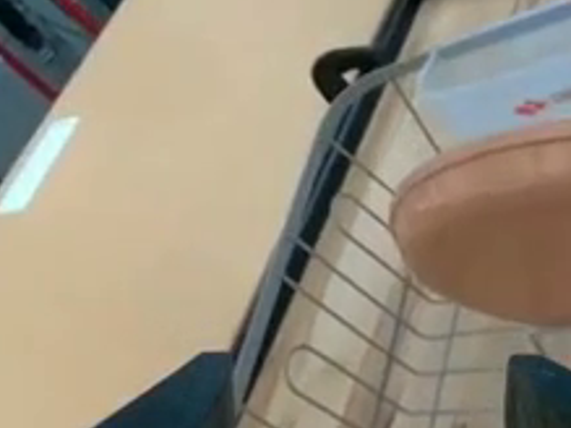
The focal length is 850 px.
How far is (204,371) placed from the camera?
0.324 feet

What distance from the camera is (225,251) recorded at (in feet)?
2.677

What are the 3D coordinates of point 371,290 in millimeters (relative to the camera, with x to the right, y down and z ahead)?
(64, 58, 628)

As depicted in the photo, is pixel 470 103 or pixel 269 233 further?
pixel 269 233

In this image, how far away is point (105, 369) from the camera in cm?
81.8

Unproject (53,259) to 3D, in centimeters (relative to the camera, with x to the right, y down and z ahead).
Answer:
(-29.0, 5.7, 105.7)

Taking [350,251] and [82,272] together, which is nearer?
[350,251]

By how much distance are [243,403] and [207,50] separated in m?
0.642

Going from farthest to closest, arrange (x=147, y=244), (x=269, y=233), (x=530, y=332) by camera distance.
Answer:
(x=147, y=244) → (x=269, y=233) → (x=530, y=332)

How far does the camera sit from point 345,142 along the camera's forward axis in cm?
76.3

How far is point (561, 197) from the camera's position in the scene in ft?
0.956

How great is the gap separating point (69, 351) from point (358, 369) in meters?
0.409

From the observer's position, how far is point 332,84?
0.821 meters

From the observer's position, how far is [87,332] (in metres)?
0.885

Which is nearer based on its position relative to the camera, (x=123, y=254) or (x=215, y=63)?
(x=123, y=254)

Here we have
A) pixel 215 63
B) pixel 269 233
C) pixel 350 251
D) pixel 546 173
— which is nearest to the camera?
pixel 546 173

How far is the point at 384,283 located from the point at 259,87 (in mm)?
422

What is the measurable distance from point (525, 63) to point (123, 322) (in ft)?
1.753

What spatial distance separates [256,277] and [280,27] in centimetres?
41.7

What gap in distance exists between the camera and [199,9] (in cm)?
127.8

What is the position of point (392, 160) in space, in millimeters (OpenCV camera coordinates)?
(90, -45, 714)

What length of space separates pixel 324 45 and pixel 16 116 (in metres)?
3.408

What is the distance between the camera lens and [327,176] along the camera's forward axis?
2.462 ft
